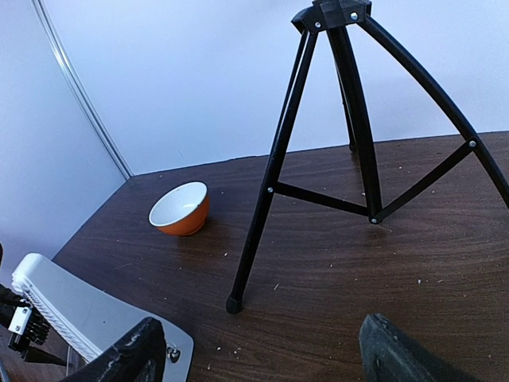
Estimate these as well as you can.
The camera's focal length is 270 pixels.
<question>Work out how far left or right the black tripod music stand seen at 329,16 is from the claw. Reply in plain English.</question>
<answer>Close to 0.056 metres to the right.</answer>
<question>Work out how far left or right the small white-and-orange bowl seen at 184,218 is from the claw. Reply in plain English.</question>
<answer>Close to 0.117 metres to the left.</answer>
<question>In the tool frame, what's the up/down move from the current aim to the black tripod music stand seen at 329,16? Reply in plain English.</question>
<answer>The black tripod music stand seen at 329,16 is 0.143 metres up.</answer>
